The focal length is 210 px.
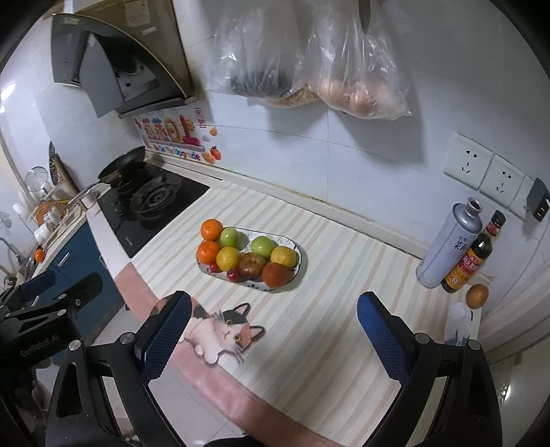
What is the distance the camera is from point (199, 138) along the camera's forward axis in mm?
732

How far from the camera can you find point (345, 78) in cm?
23.0

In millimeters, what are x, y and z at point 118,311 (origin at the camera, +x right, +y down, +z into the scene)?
(-1255, 627, 1298)

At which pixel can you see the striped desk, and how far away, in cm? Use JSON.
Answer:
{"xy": [344, 309], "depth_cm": 42.7}

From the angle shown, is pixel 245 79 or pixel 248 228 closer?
pixel 245 79

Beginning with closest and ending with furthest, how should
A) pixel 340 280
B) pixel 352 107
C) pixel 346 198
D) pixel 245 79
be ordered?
pixel 352 107 < pixel 245 79 < pixel 340 280 < pixel 346 198

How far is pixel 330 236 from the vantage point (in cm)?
56.5

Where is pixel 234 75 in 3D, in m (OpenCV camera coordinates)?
(-0.072, -0.293, 0.310)

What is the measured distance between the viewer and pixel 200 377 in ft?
1.177

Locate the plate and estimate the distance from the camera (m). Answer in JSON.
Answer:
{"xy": [298, 262], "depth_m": 0.494}

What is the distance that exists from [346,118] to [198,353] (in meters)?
0.595

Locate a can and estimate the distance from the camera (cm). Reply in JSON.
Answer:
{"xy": [449, 246], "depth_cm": 31.7}

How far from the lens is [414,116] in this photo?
28.0 centimetres

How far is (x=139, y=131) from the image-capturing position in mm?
1046

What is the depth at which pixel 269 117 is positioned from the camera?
0.490 meters

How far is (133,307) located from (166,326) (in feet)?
1.814

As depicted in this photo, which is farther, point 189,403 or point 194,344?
point 189,403

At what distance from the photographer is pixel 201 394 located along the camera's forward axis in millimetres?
333

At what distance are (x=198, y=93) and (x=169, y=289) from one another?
0.608 metres

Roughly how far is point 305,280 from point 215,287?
222 millimetres
